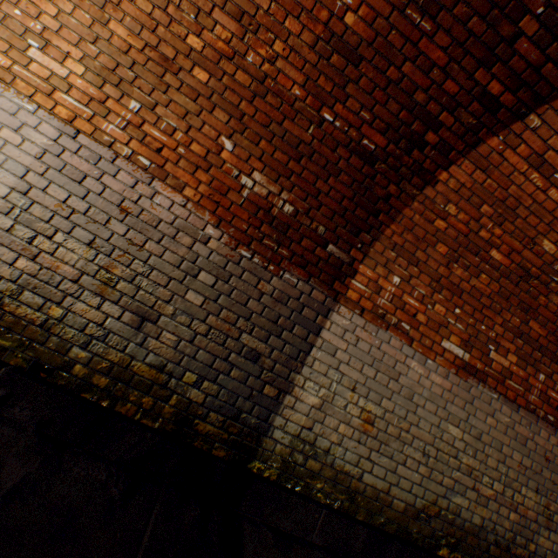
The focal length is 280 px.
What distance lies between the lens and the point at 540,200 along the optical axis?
9.20 ft

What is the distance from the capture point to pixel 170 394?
6.95ft

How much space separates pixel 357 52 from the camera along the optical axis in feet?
7.84

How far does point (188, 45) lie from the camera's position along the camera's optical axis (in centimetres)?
235

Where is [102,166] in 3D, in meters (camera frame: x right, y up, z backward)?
(-1.38, 0.88, -2.19)

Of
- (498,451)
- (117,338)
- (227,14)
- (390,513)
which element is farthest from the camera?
(498,451)

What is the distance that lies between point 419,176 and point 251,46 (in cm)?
193

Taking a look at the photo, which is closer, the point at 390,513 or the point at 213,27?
the point at 213,27

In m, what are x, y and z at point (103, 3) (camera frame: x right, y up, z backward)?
(-1.41, 2.20, -2.23)

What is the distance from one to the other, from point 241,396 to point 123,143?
225 cm

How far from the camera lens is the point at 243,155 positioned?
249 cm

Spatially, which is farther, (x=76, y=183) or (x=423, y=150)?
(x=423, y=150)

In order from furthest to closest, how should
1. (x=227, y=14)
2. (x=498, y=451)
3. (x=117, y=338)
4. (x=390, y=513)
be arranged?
(x=498, y=451)
(x=390, y=513)
(x=227, y=14)
(x=117, y=338)

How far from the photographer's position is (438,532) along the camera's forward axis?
2.62 metres

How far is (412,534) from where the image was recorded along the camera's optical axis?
8.33 ft

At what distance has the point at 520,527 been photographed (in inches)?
114

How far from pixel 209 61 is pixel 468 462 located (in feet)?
14.8

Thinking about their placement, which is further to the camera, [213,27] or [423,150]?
[423,150]

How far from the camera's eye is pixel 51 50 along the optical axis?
2.16m

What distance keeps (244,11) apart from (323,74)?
0.81 metres

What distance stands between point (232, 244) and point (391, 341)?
1.79 meters

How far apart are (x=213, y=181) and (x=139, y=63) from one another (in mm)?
1112

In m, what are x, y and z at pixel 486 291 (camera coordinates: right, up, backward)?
(2.27, -0.14, -3.05)
